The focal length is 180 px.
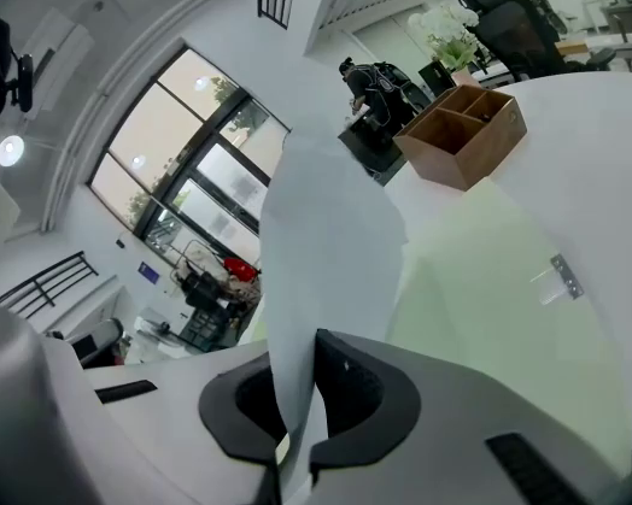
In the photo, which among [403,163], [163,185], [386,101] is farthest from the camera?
[163,185]

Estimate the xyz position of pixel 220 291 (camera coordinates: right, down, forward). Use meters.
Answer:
(-1.383, 0.568, 2.447)

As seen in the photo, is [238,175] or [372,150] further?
[238,175]

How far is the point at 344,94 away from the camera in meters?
2.582

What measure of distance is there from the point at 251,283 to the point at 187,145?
2.824m

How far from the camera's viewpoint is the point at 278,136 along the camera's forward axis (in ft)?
9.554

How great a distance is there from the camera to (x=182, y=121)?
241.0 centimetres

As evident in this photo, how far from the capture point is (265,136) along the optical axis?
287.4 cm

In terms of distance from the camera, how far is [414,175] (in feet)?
1.290

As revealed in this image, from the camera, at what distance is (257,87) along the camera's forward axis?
236.4 centimetres

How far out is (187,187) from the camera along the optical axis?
2.850 meters

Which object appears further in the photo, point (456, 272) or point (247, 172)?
point (247, 172)

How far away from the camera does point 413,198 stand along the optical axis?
348 millimetres

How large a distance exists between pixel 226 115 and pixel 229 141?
498 millimetres

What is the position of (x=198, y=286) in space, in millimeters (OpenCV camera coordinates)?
(-1523, 451, 2123)

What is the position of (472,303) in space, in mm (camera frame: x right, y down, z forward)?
(156, 53, 147)

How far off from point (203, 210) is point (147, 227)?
4.147ft

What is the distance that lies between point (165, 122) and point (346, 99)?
337.0cm

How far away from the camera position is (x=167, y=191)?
9.041 ft

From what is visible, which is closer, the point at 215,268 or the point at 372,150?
the point at 372,150

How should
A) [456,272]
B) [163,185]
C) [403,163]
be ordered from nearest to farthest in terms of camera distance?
[456,272], [403,163], [163,185]

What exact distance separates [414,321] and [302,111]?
350.9 cm

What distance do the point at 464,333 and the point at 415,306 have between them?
6.9cm
